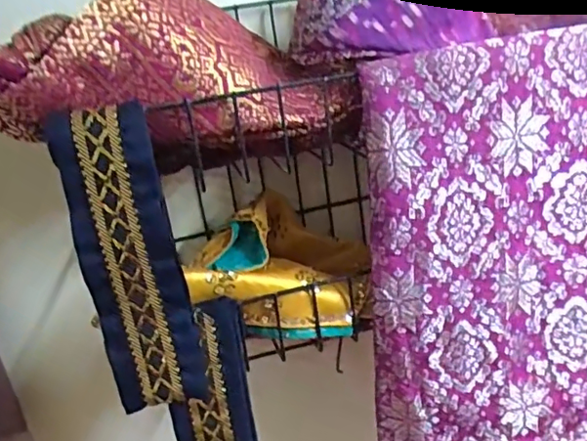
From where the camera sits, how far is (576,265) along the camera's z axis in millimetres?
394

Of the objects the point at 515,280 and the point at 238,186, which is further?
the point at 238,186

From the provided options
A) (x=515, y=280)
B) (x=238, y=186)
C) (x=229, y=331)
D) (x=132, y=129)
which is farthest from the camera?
(x=238, y=186)

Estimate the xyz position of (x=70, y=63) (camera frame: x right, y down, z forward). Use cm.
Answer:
(-11.7, -8.2, 29.7)

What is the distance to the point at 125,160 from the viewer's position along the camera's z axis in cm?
29.9

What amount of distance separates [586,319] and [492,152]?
14.6 centimetres

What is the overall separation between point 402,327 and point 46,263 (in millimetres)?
277

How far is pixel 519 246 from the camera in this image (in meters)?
0.381

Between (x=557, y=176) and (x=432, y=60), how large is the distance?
118 mm

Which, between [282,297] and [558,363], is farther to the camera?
[558,363]

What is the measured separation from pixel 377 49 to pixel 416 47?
0.084ft

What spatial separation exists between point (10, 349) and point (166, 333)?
0.175m

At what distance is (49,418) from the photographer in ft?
1.423

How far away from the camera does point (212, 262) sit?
39.9 centimetres

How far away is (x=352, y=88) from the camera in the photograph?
1.160ft

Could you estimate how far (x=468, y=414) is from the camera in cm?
40.0

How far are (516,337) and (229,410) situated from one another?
20.5 cm

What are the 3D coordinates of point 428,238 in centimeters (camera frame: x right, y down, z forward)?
(8.6, 1.1, 36.1)

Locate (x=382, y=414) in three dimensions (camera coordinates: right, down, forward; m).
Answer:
(0.065, 0.141, 0.406)

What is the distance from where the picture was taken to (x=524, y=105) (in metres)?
0.361

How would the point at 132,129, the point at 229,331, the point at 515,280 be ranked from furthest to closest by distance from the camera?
the point at 515,280, the point at 229,331, the point at 132,129

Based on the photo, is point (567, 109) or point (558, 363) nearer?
point (567, 109)

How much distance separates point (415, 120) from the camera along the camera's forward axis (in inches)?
13.56
